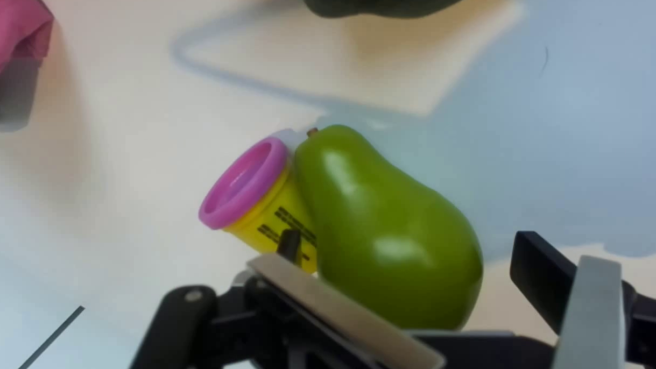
Say the depth of the yellow tub at (275, 221). Give it in cm. ~16.0 cm
Quick sanity check: pixel (196, 334) more than 20 cm out from the camera? No
What's the camera's distance to the green pear at (391, 225), in cm? ~14.1 cm
Is it more than 20 cm from the camera to pixel (556, 62)? No
How far into the scene is pixel (68, 41), counting from the camera, in cm? ~21.0 cm
Give the depth of pixel (311, 133) relative to the camera. Give it in cm. ~17.9 cm
quick q: pixel (485, 238) farther from cam than pixel (582, 81)? Yes
